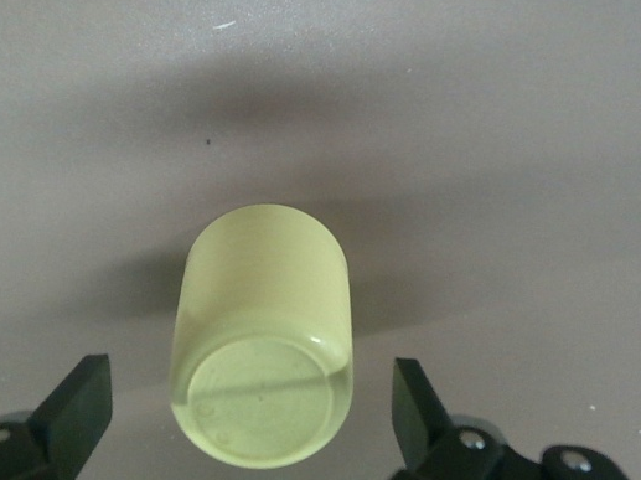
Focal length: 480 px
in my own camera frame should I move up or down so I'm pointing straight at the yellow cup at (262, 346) up
